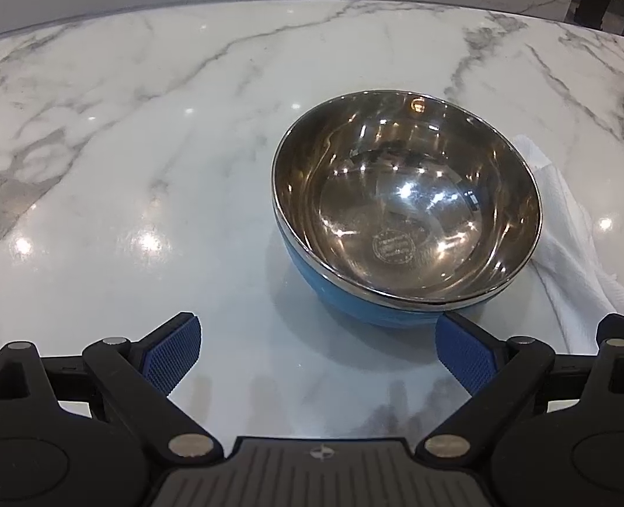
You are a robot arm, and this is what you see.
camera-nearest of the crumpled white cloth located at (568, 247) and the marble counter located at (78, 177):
the crumpled white cloth
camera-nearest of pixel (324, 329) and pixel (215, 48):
pixel (324, 329)
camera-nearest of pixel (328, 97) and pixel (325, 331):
pixel (325, 331)
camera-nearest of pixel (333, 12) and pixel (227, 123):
pixel (227, 123)
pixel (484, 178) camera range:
22.0 centimeters
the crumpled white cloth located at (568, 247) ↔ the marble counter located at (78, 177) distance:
33.6 centimeters
